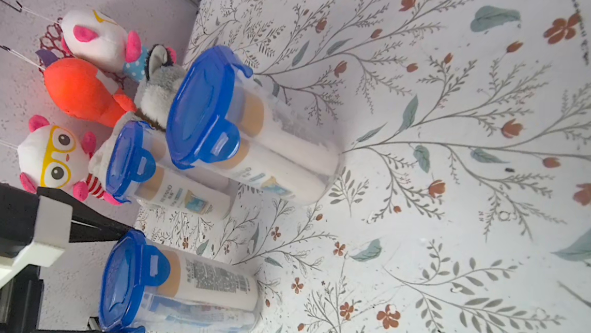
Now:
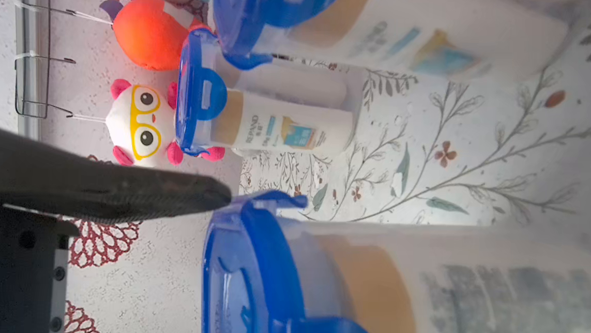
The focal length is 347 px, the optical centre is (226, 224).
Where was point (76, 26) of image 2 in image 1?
[3, 57]
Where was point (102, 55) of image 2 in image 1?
[23, 89]
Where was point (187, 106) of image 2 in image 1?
[126, 169]
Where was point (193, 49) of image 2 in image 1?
[136, 134]
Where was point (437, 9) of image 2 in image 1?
[272, 167]
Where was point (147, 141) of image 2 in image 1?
[57, 175]
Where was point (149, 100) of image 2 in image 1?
[66, 141]
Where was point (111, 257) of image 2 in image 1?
out of view
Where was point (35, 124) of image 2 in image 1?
out of view
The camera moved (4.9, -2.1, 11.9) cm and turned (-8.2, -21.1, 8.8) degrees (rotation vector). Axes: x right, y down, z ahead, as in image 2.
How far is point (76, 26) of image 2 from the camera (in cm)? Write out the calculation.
Match in image 1: (3, 57)
Lens distortion: small, but non-square pixels can throw off triangulation
Estimated depth ≈ 57.2 cm
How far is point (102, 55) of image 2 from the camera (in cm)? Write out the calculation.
Match in image 1: (23, 89)
Lens distortion: small, but non-square pixels can throw off triangulation
Estimated depth ≈ 59.1 cm
